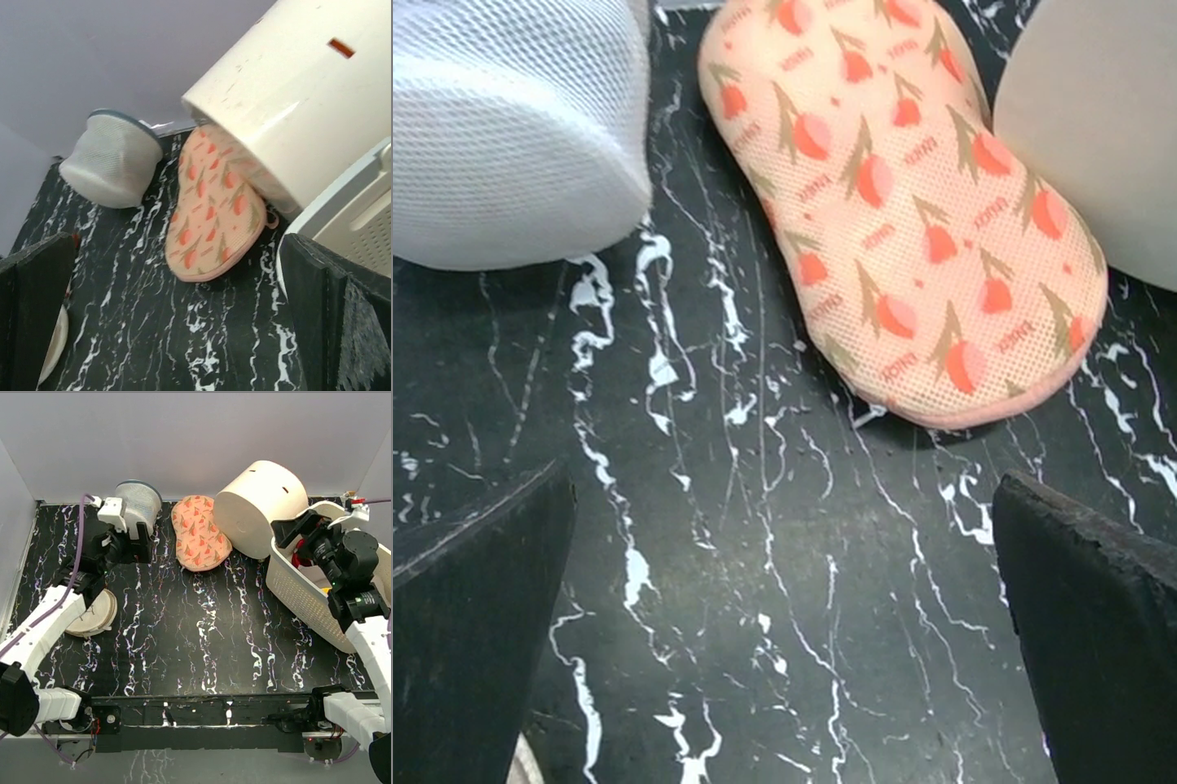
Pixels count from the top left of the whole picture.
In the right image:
Euclidean distance to the laundry bag seen at (465, 145) from fingertips	21cm
